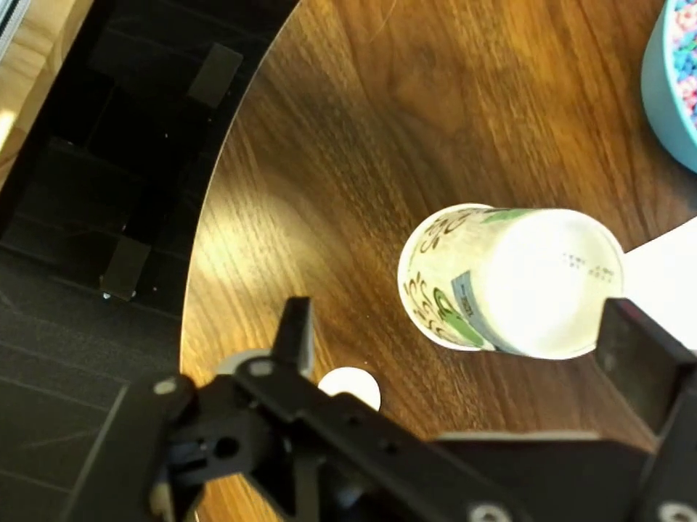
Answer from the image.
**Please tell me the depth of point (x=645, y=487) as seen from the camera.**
Roughly 74 millimetres

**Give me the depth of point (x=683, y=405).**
Roughly 95 millimetres

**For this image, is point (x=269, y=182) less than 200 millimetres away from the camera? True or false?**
False

